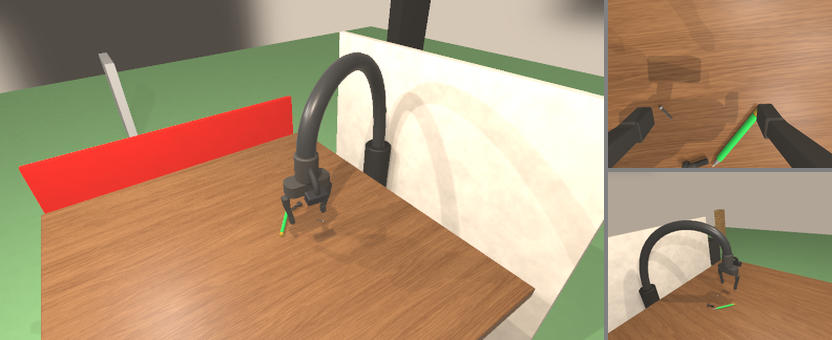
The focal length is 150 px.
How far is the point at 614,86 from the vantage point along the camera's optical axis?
0.551 feet

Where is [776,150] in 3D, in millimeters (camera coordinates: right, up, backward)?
(78, -92, -203)

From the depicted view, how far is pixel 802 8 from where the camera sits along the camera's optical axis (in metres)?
0.144

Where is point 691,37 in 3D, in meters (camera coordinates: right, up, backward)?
(-0.029, 0.048, -0.151)

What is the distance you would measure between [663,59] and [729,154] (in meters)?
0.151

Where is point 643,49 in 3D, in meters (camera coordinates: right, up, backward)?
(-0.080, 0.036, -0.154)

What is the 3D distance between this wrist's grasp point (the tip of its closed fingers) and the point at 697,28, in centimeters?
9.0

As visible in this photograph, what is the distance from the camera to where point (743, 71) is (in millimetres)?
164

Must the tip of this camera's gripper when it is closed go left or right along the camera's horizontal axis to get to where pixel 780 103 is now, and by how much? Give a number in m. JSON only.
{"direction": "right", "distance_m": 0.083}

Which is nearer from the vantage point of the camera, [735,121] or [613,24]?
[613,24]

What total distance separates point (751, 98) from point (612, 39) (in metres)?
0.162

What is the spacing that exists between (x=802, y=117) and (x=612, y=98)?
232mm

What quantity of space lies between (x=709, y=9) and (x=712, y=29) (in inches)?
0.70

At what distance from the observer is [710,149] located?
0.200 meters

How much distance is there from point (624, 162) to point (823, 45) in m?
0.290

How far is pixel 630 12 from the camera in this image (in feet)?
0.468

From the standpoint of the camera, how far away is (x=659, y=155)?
20.2cm

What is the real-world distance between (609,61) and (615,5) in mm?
57

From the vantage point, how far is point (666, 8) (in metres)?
0.142

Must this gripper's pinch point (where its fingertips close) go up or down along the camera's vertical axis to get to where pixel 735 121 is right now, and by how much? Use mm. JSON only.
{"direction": "down", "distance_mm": 26}

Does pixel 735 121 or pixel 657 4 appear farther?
pixel 735 121

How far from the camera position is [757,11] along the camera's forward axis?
144mm

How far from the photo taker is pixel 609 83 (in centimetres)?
16.7

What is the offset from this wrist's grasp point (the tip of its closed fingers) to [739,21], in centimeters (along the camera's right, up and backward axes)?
(3.0, 8.4, -4.1)
